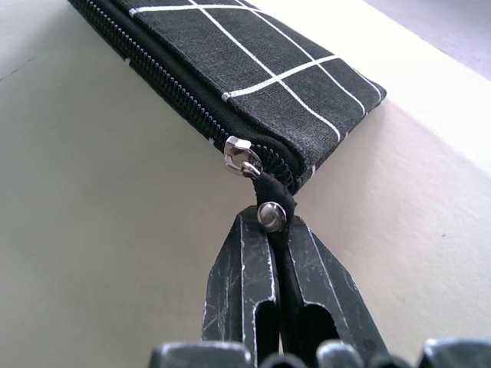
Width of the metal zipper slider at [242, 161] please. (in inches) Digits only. 0.5
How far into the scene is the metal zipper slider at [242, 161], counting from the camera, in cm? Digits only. 8.9
